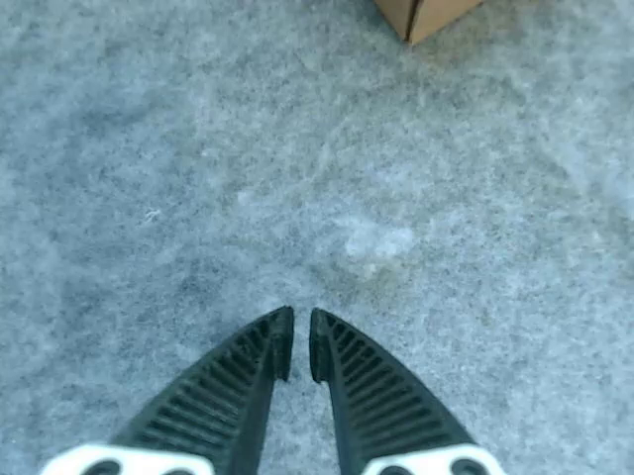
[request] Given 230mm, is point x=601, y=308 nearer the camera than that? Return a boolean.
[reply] True
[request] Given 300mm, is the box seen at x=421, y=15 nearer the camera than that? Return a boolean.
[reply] True
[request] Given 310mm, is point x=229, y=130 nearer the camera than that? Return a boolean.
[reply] True
